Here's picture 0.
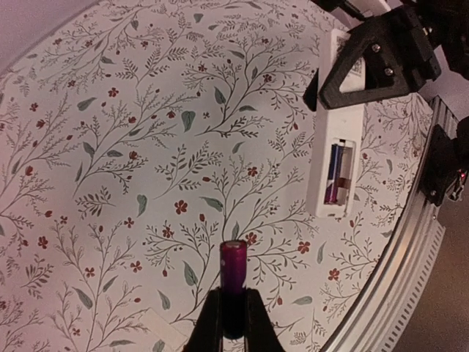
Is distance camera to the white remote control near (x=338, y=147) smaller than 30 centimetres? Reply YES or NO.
YES
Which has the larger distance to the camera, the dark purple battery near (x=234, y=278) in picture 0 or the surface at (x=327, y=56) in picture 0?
surface at (x=327, y=56) in picture 0
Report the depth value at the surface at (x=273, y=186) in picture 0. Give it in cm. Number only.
33.2
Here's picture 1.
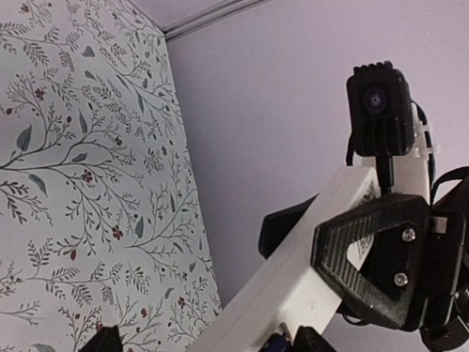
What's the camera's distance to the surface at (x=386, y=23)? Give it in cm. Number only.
60.1
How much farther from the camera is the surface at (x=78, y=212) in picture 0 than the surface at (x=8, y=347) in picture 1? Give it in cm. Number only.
10.1
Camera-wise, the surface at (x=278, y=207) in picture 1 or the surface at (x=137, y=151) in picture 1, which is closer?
surface at (x=137, y=151) in picture 1
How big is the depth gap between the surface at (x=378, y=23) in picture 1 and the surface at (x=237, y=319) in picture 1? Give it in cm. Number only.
51.3
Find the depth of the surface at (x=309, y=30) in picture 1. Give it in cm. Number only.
65.1
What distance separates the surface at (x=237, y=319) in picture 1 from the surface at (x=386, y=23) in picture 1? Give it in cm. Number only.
71.7
